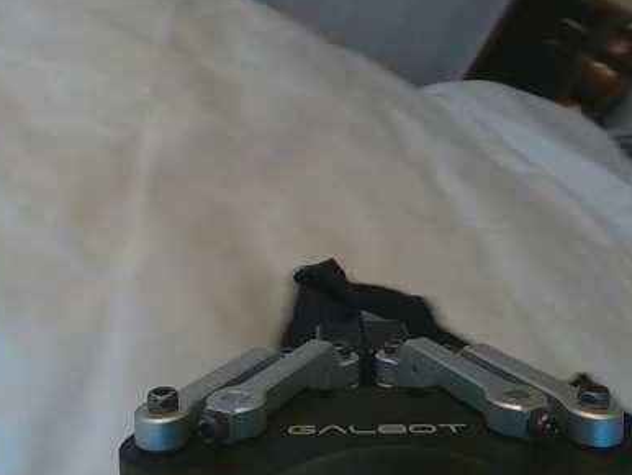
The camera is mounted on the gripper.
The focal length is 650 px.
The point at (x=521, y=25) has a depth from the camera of 132.4 inches.
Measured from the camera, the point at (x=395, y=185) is 28.7 inches away.
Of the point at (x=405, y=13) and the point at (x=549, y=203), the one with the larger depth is the point at (x=405, y=13).
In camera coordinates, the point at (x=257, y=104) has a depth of 28.6 inches.
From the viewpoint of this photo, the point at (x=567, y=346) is 23.4 inches away.
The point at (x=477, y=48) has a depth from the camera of 139.3 inches.
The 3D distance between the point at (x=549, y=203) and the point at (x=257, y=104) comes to 20.8 inches.
